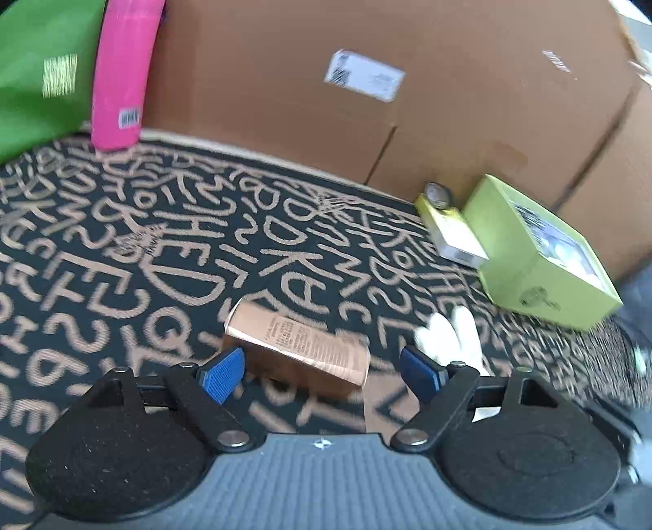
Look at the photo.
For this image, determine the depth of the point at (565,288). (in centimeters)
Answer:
28.1 centimetres.
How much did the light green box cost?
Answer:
I can't tell its price from here.
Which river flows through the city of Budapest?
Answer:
The Danube flows through Budapest.
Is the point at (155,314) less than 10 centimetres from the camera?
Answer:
No.
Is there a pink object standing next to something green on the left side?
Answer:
Yes, a bright pink object stands beside a green one at the upper left.
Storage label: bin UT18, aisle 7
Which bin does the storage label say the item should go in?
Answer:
The label says it should go in bin UT18.
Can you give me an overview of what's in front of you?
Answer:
I see a dark surface covered in pale lettering, with a small brown box lying between my gripper's two fingers. Further back are a light green box with an opening, a smaller yellow-green and white item beside it, and something white and glove-like. Large pieces of brown cardboard stand along the back, with a pink object and a green one at the left.
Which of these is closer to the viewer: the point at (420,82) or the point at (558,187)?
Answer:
The point at (420,82).
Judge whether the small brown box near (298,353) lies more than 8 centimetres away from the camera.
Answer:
Yes.
